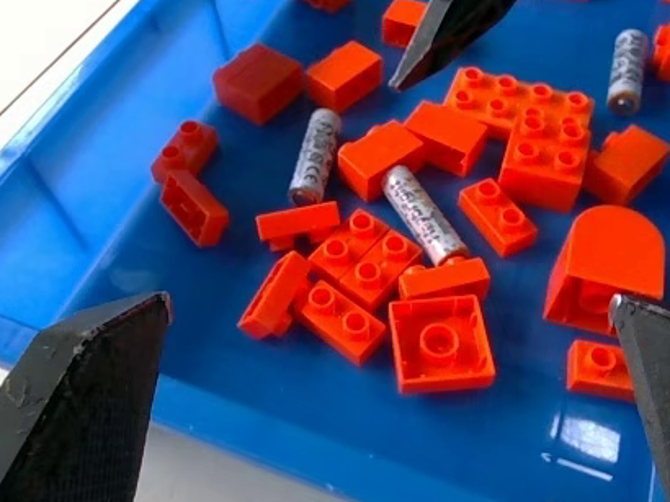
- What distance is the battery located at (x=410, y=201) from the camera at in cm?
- 23.4 centimeters.
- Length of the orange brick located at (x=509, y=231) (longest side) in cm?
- 2.9 centimeters.
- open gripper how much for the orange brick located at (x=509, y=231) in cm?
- 1.6 centimeters.
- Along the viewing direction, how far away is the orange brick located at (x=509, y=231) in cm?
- 22.7 centimeters.
